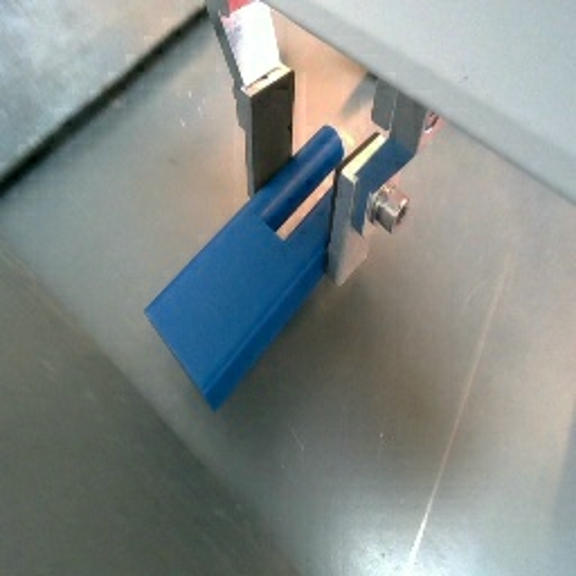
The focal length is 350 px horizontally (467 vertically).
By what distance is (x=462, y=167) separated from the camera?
0.196m

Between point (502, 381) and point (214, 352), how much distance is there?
0.115 metres

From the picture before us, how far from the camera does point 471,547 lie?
0.385ft

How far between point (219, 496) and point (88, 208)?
147 mm

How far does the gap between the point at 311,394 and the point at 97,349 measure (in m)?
0.090

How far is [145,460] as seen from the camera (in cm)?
11.5

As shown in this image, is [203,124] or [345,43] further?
[203,124]

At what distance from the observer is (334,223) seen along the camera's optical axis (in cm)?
12.6

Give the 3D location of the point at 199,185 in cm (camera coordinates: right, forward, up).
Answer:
(-4.7, 20.1, 4.5)

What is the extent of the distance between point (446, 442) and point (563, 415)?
0.047 metres

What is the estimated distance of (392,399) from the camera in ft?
0.463

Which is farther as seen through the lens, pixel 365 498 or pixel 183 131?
pixel 183 131

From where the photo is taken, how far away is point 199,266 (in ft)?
0.457

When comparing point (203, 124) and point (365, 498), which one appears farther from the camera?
point (203, 124)

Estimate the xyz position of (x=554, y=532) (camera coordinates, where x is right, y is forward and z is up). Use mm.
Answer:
(92, 118, -61)

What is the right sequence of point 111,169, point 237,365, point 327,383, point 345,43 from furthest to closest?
point 111,169
point 327,383
point 237,365
point 345,43

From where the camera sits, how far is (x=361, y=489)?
12.7 cm

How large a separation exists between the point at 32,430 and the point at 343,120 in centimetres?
19.6

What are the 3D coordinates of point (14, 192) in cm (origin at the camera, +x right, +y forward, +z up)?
(-15.8, 20.7, 4.4)

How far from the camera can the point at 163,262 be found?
178mm

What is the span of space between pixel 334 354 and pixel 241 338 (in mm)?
46

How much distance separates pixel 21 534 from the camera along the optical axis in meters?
0.081

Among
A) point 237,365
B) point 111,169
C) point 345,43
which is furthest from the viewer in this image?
point 111,169
